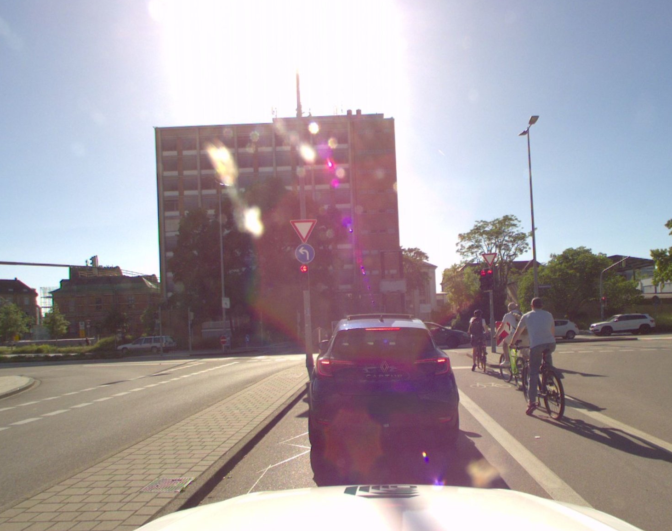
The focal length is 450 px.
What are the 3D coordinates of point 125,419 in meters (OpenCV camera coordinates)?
(-3.47, 2.55, 7.50)

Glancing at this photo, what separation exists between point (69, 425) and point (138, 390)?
4174mm

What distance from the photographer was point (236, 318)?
189 feet

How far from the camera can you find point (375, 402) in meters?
4.84

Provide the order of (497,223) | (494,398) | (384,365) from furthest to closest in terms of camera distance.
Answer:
(497,223) > (494,398) > (384,365)

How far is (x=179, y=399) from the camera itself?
9.17 metres

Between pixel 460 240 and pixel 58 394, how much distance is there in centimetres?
6290

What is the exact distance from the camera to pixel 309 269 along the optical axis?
181 feet

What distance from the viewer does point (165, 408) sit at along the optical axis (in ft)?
27.1

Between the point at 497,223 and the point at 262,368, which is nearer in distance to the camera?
the point at 262,368

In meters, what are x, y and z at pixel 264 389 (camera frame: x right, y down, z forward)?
(-1.46, 2.56, 9.24)

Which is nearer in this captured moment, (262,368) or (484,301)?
(262,368)

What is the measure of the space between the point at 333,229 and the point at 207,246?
15.0 meters

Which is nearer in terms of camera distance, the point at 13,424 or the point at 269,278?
the point at 13,424

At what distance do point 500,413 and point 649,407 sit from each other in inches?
99.0

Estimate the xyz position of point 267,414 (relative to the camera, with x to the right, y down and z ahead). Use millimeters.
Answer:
(-1018, 2229, 6640)

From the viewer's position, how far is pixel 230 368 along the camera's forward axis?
1638 cm

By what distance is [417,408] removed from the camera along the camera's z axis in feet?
15.4

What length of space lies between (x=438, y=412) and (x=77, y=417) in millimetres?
6640

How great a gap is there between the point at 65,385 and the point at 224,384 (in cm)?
636

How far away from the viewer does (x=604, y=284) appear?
3837 cm

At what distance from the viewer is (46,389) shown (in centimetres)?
1386

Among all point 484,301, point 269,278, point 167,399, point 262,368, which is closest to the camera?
point 167,399
